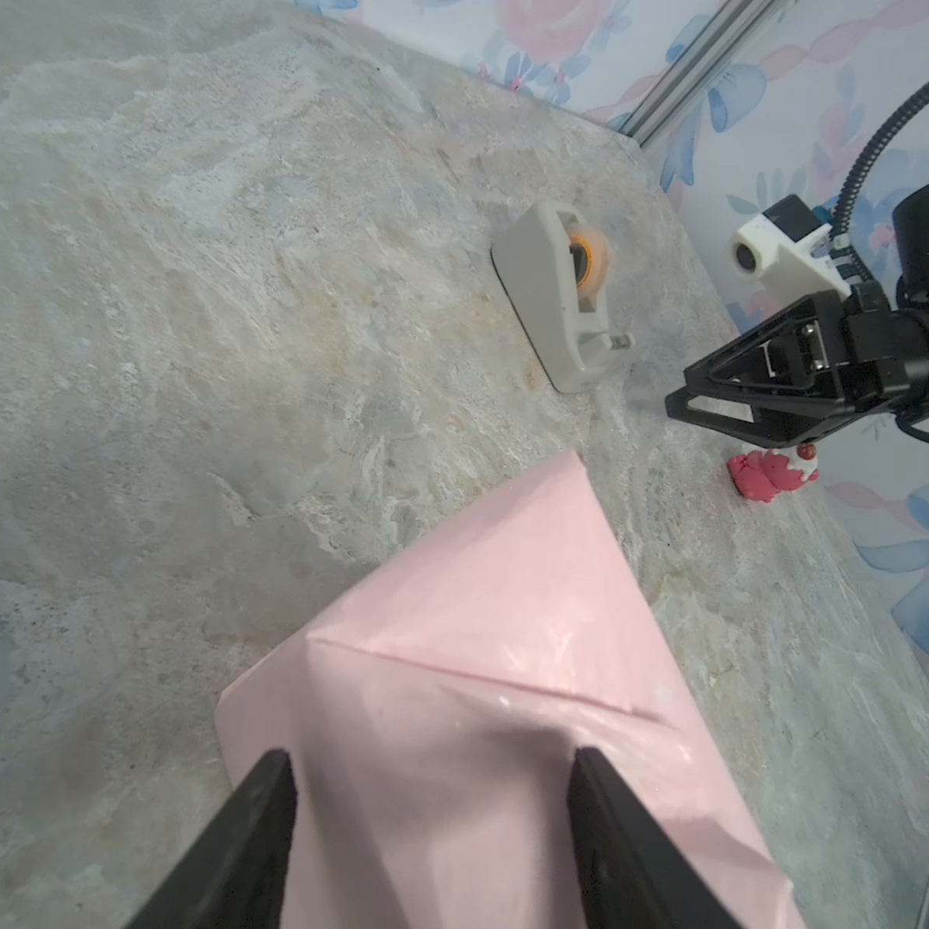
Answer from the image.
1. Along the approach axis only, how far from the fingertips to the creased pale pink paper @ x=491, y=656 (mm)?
Still 12mm.
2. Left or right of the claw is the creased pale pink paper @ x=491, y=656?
I'm going with right.
